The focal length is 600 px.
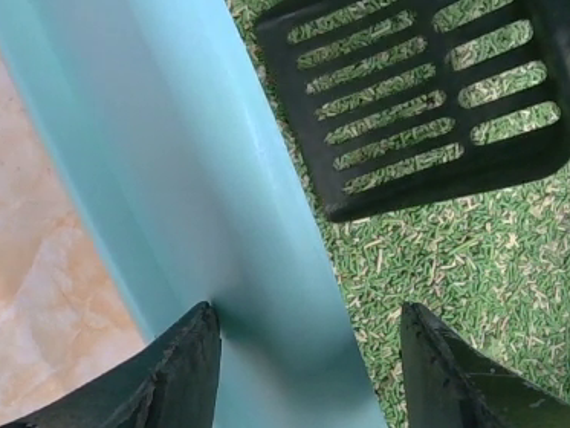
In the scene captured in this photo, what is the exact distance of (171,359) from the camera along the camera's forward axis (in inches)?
4.14

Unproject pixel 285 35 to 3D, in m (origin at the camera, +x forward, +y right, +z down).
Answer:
(0.253, 0.000, -0.074)

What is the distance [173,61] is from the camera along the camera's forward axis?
0.110 meters

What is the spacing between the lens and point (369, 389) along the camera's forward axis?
130 mm

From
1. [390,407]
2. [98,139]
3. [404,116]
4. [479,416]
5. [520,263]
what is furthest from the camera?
[520,263]

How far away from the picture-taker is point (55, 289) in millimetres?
248

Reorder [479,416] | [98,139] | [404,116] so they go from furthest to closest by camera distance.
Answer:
[404,116] → [98,139] → [479,416]

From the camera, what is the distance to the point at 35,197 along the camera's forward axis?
0.248m

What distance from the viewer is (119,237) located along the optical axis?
0.544 feet

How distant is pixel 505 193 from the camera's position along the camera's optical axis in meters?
0.289

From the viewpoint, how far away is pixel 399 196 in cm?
24.5

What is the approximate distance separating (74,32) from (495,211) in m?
0.216

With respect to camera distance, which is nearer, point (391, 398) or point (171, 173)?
point (171, 173)

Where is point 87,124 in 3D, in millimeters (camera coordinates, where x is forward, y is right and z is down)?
(159, -51, -23)

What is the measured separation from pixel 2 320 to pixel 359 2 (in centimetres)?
19.4

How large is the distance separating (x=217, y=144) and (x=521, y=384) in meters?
0.067

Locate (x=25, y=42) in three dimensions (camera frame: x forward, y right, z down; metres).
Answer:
(0.159, -0.067, -0.045)

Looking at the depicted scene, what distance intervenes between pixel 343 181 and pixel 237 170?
14.9 cm

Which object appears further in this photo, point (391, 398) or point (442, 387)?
point (391, 398)

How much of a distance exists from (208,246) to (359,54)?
0.146 metres

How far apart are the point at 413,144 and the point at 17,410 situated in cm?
19.5

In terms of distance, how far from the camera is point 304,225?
11.8 cm

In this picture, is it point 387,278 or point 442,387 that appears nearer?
point 442,387
